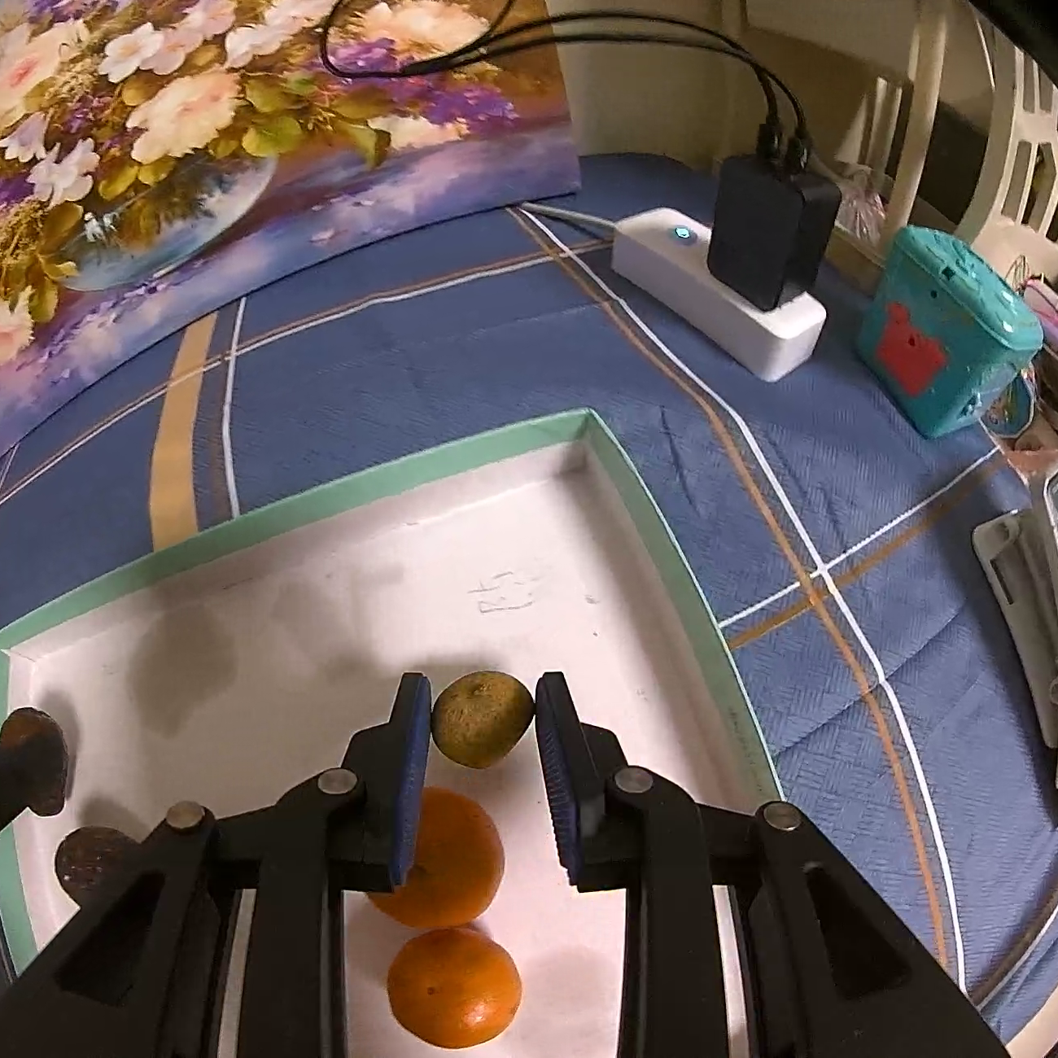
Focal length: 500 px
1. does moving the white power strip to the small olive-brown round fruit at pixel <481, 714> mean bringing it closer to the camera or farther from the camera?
closer
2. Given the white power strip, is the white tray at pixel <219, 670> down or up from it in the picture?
down
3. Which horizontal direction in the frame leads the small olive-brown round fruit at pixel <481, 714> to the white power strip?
right
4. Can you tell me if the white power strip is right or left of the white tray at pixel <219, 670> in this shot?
right
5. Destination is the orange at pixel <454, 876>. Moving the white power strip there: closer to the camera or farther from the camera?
closer
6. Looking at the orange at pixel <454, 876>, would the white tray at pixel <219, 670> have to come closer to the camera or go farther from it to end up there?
closer
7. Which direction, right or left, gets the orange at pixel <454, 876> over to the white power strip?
right
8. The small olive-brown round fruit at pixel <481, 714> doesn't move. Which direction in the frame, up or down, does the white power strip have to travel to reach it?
down
